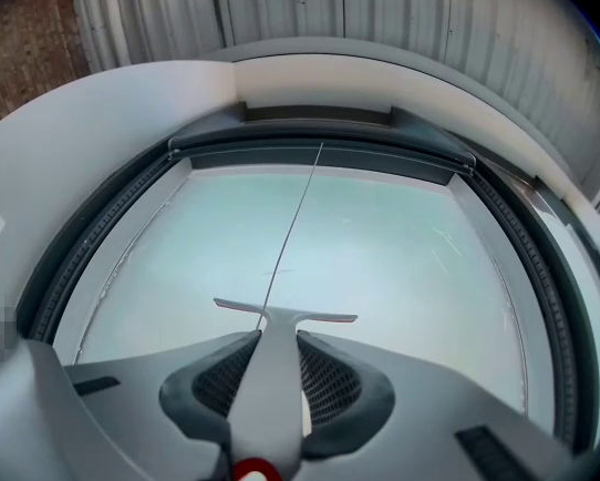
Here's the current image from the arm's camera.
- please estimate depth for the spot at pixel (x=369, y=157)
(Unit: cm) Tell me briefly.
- Close to 37.9 cm.
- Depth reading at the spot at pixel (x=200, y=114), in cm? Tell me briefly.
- The camera is 53.1 cm from the spot at pixel (x=200, y=114).
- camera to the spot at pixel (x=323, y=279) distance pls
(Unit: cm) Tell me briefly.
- I'd estimate 21.8 cm.
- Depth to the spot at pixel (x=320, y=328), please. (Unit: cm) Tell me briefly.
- Approximately 15.6 cm.
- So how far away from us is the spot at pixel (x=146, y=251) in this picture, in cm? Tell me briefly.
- 24.6 cm, roughly.
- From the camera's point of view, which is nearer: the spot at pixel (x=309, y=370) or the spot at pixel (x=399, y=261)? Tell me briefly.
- The spot at pixel (x=309, y=370) is the nearer one.
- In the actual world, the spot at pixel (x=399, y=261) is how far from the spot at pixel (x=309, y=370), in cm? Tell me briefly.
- Around 21.8 cm.
